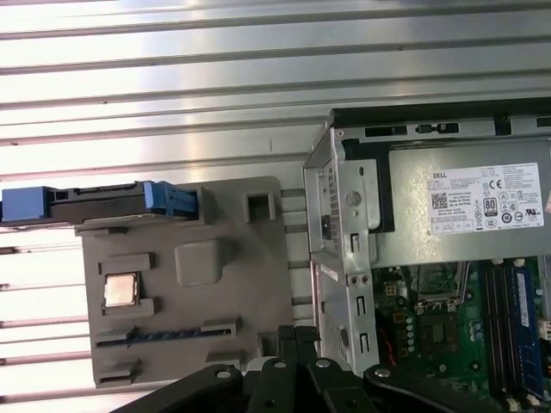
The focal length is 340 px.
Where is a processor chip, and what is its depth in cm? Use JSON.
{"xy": [121, 286], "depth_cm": 35.6}
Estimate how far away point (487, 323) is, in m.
0.356
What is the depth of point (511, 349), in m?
0.353
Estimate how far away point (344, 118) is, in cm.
21.0
